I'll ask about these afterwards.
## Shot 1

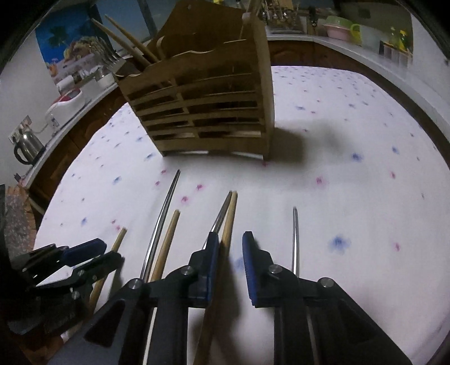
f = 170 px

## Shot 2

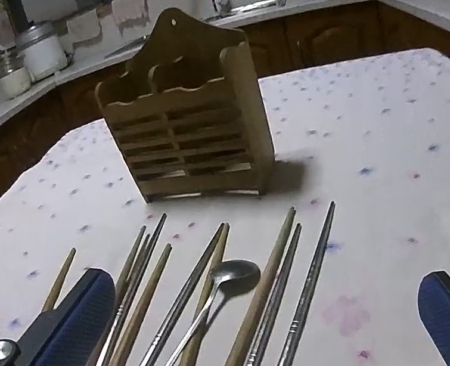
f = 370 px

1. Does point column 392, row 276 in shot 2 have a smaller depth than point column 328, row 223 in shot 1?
No
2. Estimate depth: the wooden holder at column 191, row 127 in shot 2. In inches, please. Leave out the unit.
13.2
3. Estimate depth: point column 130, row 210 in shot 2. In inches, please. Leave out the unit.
15.8
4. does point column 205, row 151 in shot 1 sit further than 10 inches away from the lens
No
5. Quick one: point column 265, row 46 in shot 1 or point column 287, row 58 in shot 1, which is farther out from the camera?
point column 287, row 58 in shot 1
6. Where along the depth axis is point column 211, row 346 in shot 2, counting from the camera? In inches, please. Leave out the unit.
8.7
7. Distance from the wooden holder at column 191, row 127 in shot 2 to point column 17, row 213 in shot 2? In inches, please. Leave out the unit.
13.4
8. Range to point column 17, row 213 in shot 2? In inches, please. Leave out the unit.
19.3
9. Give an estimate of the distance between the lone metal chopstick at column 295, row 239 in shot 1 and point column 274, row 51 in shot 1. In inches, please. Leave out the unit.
47.0
